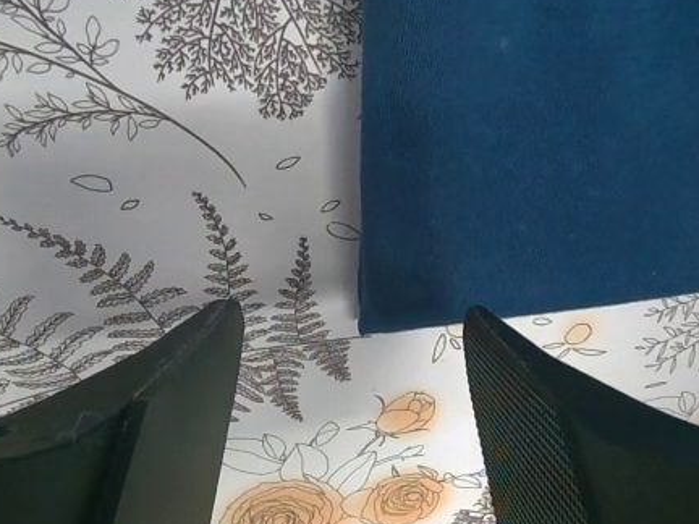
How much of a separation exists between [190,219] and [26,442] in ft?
0.280

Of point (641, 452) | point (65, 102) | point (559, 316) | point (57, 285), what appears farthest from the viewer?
point (559, 316)

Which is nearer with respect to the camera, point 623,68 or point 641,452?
point 641,452

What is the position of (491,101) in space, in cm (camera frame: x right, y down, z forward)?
(3.1, -3.5, 13.7)

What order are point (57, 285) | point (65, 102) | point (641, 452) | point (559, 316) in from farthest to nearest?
point (559, 316) → point (57, 285) → point (65, 102) → point (641, 452)

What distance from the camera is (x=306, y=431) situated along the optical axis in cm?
19.1

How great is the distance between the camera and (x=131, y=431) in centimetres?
8.1

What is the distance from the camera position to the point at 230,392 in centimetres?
14.5

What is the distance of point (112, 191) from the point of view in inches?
5.60

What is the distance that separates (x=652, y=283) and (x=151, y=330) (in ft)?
0.436

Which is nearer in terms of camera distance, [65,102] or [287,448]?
[65,102]

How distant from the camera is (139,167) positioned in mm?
141

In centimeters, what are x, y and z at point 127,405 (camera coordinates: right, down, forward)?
(-3.0, 1.9, 8.6)

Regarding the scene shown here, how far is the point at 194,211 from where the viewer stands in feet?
0.487

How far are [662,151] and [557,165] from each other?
27mm

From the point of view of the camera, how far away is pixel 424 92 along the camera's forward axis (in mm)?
133

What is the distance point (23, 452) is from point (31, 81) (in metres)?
0.091

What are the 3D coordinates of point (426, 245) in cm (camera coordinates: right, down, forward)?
(1.9, -0.4, 15.5)

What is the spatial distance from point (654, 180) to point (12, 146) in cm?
14.8

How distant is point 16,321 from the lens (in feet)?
0.506

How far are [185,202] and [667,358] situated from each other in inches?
6.31

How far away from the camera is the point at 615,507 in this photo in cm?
6.3
